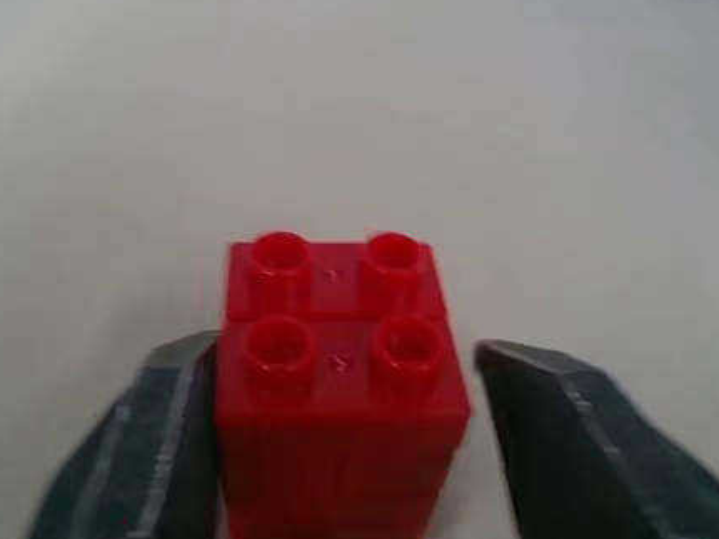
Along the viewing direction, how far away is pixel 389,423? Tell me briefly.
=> Maybe 8.0 cm.
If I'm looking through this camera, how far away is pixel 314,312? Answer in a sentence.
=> That's 9.2 cm.
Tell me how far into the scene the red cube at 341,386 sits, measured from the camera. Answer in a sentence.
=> Its depth is about 8.2 cm.
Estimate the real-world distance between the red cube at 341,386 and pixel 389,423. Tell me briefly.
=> Roughly 0.7 cm.
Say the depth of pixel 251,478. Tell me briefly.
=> About 8.6 cm from the camera.
